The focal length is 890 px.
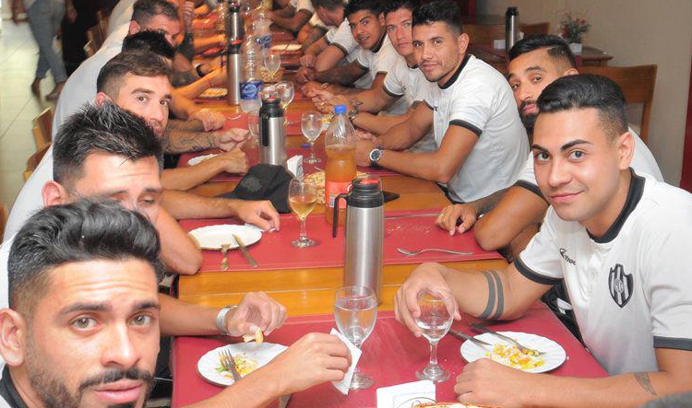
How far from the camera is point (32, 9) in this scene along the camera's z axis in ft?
29.4

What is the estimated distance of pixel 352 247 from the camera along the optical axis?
2.21 metres

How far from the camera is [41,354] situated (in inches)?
47.7

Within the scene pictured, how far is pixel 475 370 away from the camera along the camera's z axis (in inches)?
68.7

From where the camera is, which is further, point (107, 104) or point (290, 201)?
point (290, 201)

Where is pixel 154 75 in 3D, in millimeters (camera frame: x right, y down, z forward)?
(-659, -442, 3057)

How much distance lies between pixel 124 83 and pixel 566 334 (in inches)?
68.5

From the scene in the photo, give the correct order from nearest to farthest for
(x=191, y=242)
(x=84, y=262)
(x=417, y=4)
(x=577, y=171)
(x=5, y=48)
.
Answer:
(x=84, y=262)
(x=577, y=171)
(x=191, y=242)
(x=417, y=4)
(x=5, y=48)

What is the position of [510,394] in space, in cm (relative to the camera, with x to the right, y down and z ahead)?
(31, 36, 170)

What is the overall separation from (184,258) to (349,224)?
1.68 ft

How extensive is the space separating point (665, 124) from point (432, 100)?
7.42ft

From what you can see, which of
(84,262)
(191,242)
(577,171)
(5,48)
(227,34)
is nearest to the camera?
(84,262)

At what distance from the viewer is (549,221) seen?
2.23 metres

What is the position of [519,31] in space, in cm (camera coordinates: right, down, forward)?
(127, -127, 658)

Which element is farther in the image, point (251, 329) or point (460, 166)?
point (460, 166)

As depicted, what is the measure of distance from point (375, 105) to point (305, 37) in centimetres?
229

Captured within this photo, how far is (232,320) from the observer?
2002 millimetres

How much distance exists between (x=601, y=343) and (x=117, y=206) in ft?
4.08

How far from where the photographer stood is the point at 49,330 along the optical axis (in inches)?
47.5

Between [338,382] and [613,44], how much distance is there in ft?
17.3

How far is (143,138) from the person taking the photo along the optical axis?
80.4 inches

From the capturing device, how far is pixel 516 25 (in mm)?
6451

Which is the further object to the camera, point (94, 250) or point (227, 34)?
point (227, 34)
